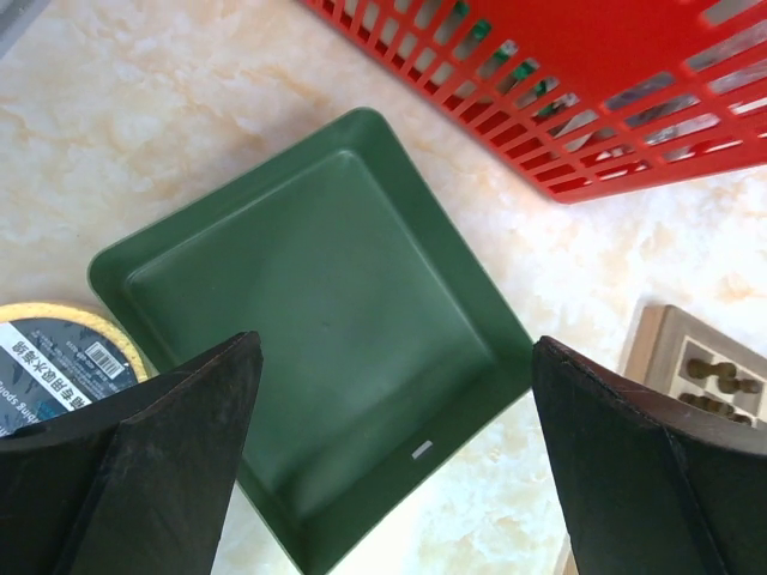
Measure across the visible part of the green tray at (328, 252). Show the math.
True size: about 19.7 cm
Edge pixels: (225, 186), (434, 470)
Apparent size = sqrt((434 - 225)^2 + (470 - 186)^2) = 353 px
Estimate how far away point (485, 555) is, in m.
0.331
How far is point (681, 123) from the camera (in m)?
0.240
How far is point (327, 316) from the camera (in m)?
0.314
